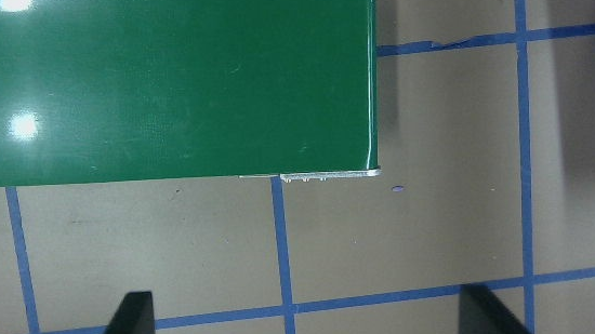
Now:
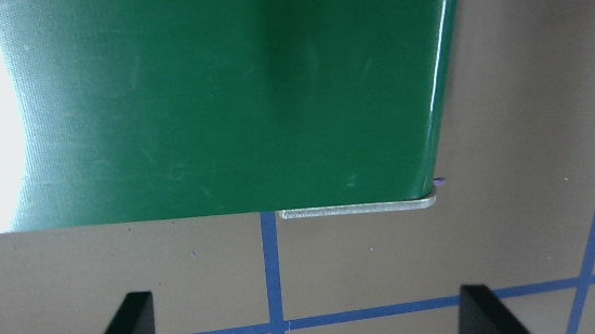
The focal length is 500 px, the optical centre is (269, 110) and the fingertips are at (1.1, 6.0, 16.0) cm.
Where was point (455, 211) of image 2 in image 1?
[415, 214]
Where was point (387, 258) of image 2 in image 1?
[368, 252]
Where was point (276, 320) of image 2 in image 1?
[287, 303]
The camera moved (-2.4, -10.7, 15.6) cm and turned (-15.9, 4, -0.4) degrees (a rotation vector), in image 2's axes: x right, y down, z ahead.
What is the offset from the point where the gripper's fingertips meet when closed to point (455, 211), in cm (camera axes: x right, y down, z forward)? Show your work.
Same point in image 1: (415, 214)
Lens distortion: small
With the camera's turn undone = (415, 214) rotated by (15.9, -4, 0.4) degrees = (375, 74)
Parallax in y = 74 − 211 = -137 px
Pixels from centre = 74 − 110 = -36 px
Depth = (focal length × move down − pixels from centre × move ahead) ÷ parallax = (500 × (-10.7) − (-36) × 15.6) ÷ (-137) = (-5350 − (-561.6)) ÷ (-137) = -4788.4 ÷ (-137) = 35.0 cm
Right of the camera = (x − centre x) × depth ÷ focal length = (455 − 269) × 35.0 ÷ 500 = 13.0 cm
Down from the camera = (y − centre y) × depth ÷ focal length = (211 − 110) × 35.0 ÷ 500 = 7.1 cm
Offset = (right, down, depth) − fingertips = (13.0, 7.1, 35.0) − (1.1, 6.0, 16.0) = (11.9, 1.1, 19.0) cm
If I closed now, would that point be between the fingertips? no
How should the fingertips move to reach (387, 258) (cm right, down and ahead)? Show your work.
Same point in image 1: (368, 252)
Lens distortion: small
With the camera's turn undone = (368, 252) rotated by (15.9, -4, 0.4) degrees = (328, 109)
Parallax in y = 109 − 258 = -149 px
Pixels from centre = 109 − 110 = -1 px
Depth = (focal length × move down − pixels from centre × move ahead) ÷ parallax = (500 × (-10.7) − (-1) × 15.6) ÷ (-149) = (-5350 − (-15.6)) ÷ (-149) = -5334.4 ÷ (-149) = 35.8 cm
Right of the camera = (x − centre x) × depth ÷ focal length = (387 − 269) × 35.8 ÷ 500 = 8.4 cm
Down from the camera = (y − centre y) × depth ÷ focal length = (258 − 110) × 35.8 ÷ 500 = 10.6 cm
Offset = (right, down, depth) − fingertips = (8.4, 10.6, 35.8) − (1.1, 6.0, 16.0) = (7.3, 4.6, 19.8) cm
If I closed now, would that point be between the fingertips? no
